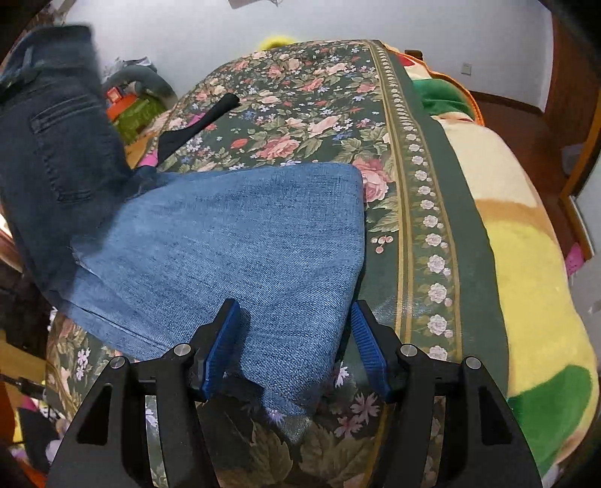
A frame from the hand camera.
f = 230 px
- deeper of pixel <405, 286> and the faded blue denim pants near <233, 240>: the faded blue denim pants near <233, 240>
